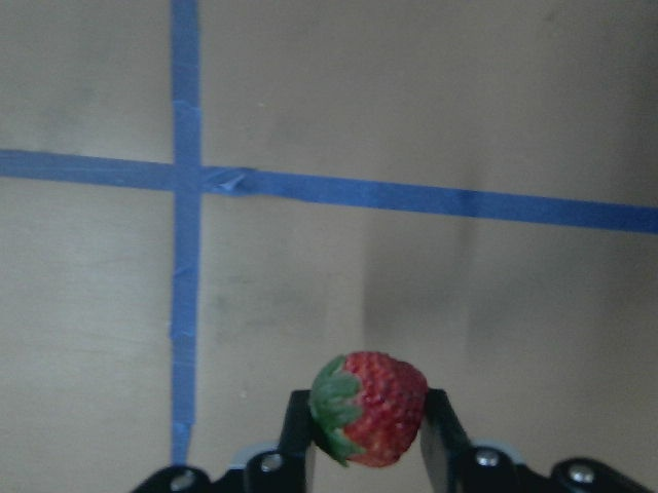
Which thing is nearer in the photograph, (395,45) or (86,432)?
(395,45)

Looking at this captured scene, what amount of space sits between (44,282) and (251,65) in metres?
0.114

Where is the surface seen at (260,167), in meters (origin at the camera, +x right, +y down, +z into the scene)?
(-0.025, -0.029, 0.174)

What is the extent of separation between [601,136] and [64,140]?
0.636ft

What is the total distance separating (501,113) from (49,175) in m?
0.165

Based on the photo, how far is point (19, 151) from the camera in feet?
0.563

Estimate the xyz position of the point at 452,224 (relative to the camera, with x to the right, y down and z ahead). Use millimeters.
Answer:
(46, -9, 179)

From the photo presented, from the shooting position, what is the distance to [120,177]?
0.571 ft

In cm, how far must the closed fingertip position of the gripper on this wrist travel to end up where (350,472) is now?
5.8

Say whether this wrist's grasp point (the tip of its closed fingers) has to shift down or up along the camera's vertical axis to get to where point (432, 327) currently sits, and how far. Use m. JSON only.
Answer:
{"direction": "up", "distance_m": 0.027}

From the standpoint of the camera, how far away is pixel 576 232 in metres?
0.180

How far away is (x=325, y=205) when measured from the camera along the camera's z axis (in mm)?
177

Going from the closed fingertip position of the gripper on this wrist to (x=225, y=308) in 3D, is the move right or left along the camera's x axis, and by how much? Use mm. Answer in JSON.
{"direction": "left", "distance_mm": 53}

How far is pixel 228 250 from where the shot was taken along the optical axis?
0.181 meters

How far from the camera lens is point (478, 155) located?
173 mm

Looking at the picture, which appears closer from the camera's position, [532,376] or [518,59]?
[518,59]

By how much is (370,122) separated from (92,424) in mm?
166

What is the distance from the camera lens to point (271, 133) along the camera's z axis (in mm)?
171

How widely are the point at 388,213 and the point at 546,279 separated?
67 millimetres

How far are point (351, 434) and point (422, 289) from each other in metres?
0.071

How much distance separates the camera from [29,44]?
16.3 centimetres

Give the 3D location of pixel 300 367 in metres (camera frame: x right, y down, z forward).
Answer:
(-0.012, 0.048, 0.192)

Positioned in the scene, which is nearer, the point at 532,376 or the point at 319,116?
the point at 319,116

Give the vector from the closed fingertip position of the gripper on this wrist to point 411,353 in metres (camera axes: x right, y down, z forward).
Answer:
(0.020, -0.015, 0.031)

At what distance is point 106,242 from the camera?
0.589 ft
